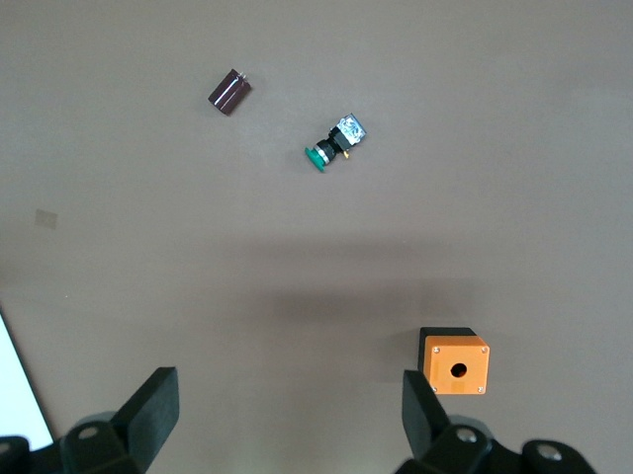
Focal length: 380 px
The straight-line distance between the gripper tips and the block at (453, 355) is 40.8 centimeters.
Seen from the wrist camera, the purple component is offset from the fingertips by 9.4 centimeters left.
To point right at the purple component, the image-frame shift for the gripper is up.
Along where the gripper points, the separation between its tips and the purple component is 35.0 centimeters.
